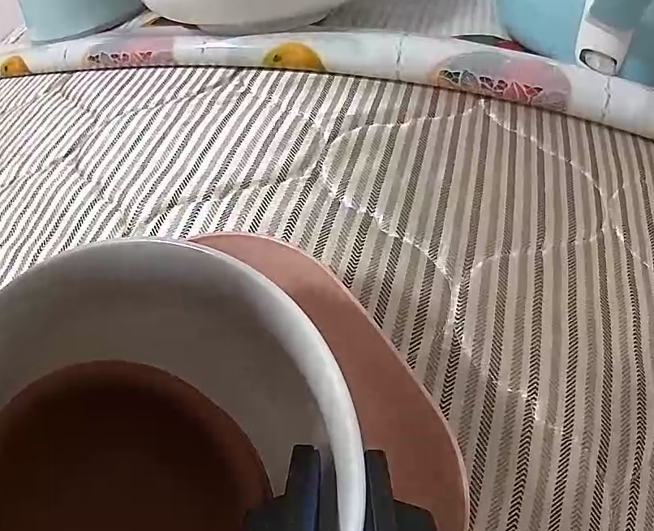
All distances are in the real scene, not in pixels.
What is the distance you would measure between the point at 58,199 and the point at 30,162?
0.175 ft

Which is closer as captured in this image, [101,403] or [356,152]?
[101,403]

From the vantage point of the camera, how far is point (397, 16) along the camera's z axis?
1.141 feet

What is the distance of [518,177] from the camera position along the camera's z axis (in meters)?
0.238

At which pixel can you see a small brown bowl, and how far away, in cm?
[110,464], 10.8 cm

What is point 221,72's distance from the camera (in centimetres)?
30.6

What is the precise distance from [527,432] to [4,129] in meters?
0.374

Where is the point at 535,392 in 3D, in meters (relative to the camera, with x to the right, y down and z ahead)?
(0.078, 0.046, 0.170)

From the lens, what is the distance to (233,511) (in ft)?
0.341

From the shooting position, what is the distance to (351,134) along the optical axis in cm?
25.9

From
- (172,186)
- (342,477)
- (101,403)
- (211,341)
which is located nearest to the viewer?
(342,477)

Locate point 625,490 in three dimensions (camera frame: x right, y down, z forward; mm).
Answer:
(109, 78, 144)

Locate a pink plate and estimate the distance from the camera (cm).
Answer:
[394,367], 13.3 cm

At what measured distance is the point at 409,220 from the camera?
8.79 inches

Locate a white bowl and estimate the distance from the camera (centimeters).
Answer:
(135,302), 13.4 centimeters

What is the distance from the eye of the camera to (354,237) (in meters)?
0.217

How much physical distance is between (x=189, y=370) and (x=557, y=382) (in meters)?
0.133

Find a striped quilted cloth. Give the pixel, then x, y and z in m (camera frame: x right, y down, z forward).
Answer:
(613, 351), at (0.117, 0.032, 0.178)

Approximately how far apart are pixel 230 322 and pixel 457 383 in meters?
0.092

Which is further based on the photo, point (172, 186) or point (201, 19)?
point (201, 19)

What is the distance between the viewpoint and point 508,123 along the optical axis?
0.265 metres
